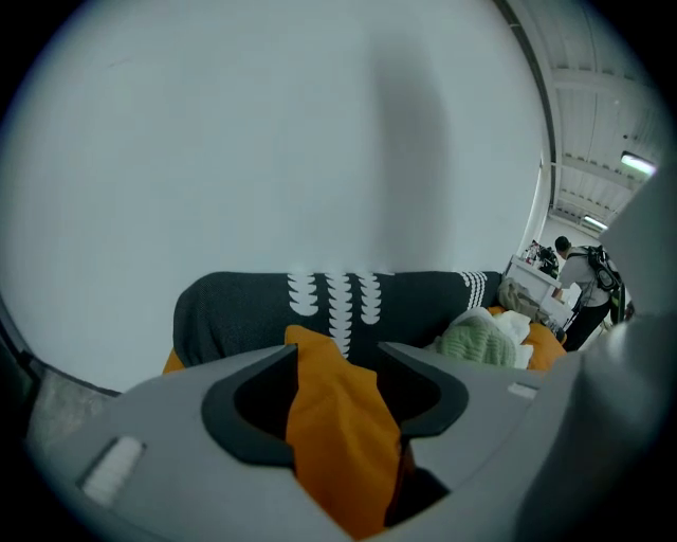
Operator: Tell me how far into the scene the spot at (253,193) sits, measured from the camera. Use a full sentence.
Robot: The spot at (253,193) has a depth from the camera of 19.7 centimeters.
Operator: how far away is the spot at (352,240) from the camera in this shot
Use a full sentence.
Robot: The estimated depth of the spot at (352,240) from the camera is 29.8 centimeters.
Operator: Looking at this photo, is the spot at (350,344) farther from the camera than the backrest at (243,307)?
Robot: Yes
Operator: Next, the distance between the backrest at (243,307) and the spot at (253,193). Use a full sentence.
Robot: The distance separating the backrest at (243,307) and the spot at (253,193) is roughly 16.0 centimeters.
